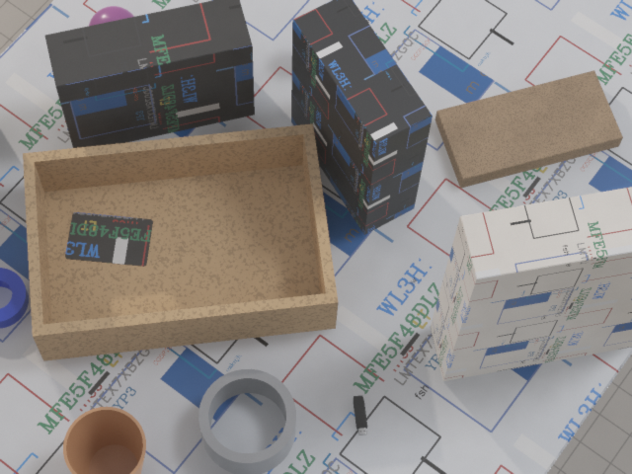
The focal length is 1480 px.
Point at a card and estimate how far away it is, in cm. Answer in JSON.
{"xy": [109, 239], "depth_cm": 156.1}
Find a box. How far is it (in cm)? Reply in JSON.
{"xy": [358, 113], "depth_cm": 139.2}
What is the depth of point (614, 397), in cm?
224.0
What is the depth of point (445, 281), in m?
1.399
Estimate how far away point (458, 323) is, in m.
1.370
